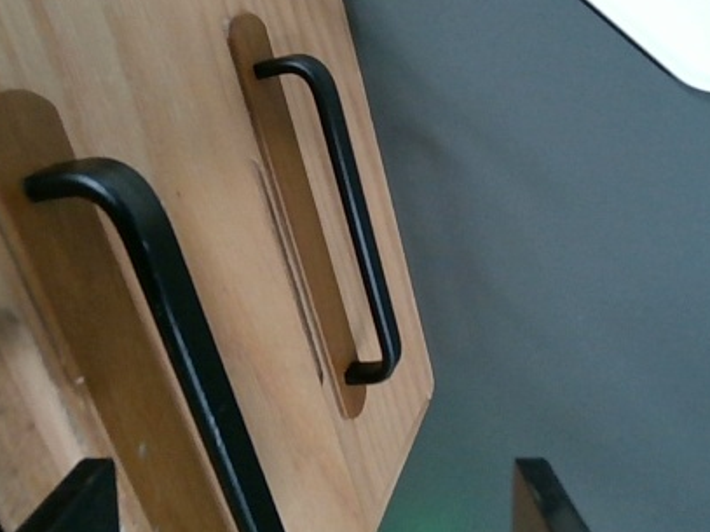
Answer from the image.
> From the camera's viewpoint, is point [649, 122] closer in than point [46, 452]? Yes or no?
No
> How much further from the camera does point [567, 335] appear to be than point [320, 267]?
Something like 11.4 cm.
> Depth of point [471, 224] minus depth of point [688, 190]?
My estimate is 5.7 cm.
> how far is point [46, 452] from point [471, 224] in real life
They're about 31.0 cm apart.
> If I drew a straight line from point [649, 122] to point [567, 335], how long would it be?
14.9 cm
> What depth would a depth sensor at the camera report for point [674, 44]?
Point [674, 44] sits about 34.5 cm away.
